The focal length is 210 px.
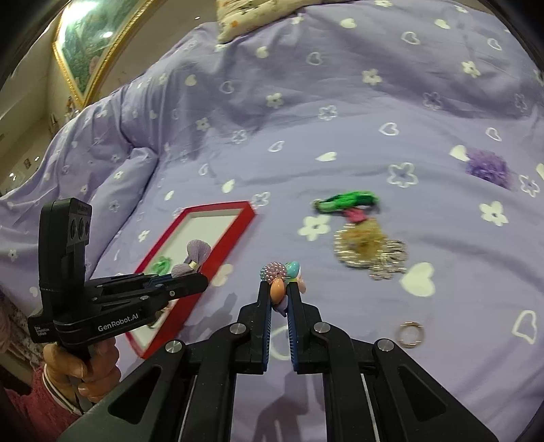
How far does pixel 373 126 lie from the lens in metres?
0.341

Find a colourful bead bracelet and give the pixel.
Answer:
(282, 275)

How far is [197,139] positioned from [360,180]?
516 mm

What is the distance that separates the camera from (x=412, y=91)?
11.44 inches

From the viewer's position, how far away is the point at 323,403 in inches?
4.75

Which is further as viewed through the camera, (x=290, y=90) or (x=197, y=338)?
(x=290, y=90)

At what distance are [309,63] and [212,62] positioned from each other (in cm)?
27.1

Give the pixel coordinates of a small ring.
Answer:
(411, 335)

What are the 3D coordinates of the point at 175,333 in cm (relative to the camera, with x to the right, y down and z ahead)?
(-13.1, 13.0, 22.8)

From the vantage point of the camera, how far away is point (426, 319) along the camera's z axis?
13.6 centimetres

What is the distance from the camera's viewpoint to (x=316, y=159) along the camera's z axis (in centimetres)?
35.5

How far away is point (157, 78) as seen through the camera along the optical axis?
48.8 cm

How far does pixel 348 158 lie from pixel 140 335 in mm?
452

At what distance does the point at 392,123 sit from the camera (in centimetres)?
32.1

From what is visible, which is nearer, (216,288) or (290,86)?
(216,288)

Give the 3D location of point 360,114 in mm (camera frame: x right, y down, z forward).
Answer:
(179, -252, 365)

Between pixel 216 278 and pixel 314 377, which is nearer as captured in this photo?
pixel 314 377

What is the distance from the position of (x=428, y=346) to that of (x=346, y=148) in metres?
0.331

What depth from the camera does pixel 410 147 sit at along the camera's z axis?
0.916 ft
